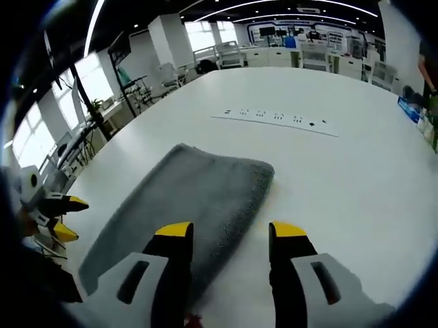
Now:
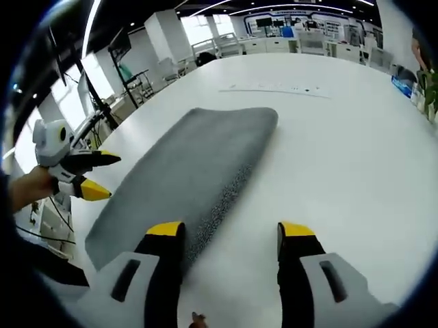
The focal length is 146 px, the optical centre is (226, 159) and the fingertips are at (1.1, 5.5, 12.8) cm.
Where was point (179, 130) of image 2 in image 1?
[164, 169]
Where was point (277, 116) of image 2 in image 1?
[273, 172]
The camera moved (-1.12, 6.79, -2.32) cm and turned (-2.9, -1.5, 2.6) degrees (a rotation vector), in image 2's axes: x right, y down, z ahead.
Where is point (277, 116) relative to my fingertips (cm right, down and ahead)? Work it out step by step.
Match in image 1: (273, 172)
Lens distortion: too large to triangulate
Depth by eye: about 19.7 cm
Right of the camera: about 7.4 cm
Down from the camera: about -6.3 cm
Offset = (right, down, depth) - fingertips = (7.4, -6.3, 19.7) - (1.1, 5.5, 12.8) = (6.3, -11.8, 6.9) cm
Between the fingers? no
